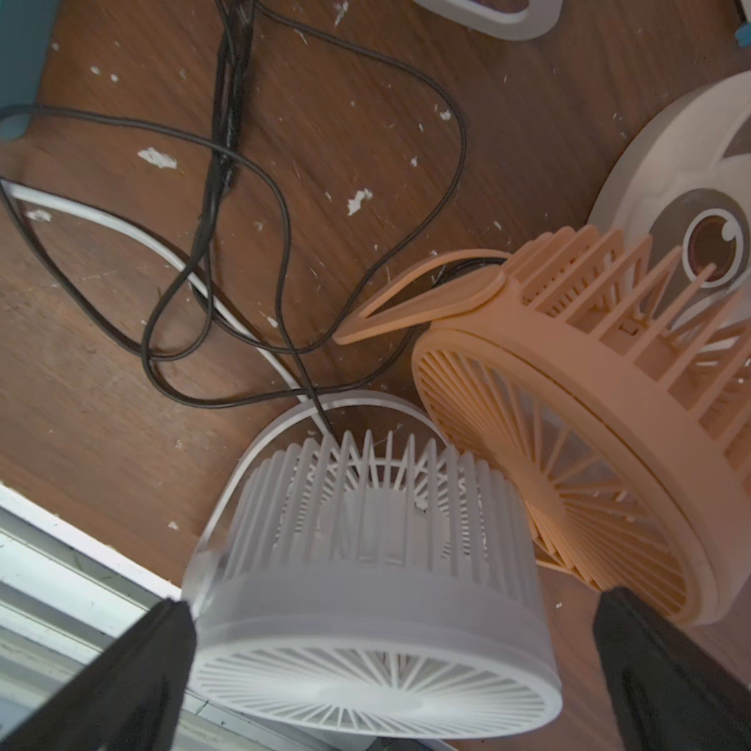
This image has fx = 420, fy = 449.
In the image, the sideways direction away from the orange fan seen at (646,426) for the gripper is left.
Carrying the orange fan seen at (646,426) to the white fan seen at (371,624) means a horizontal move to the left in the frame.
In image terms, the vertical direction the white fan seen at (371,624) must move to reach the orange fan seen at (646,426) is up.
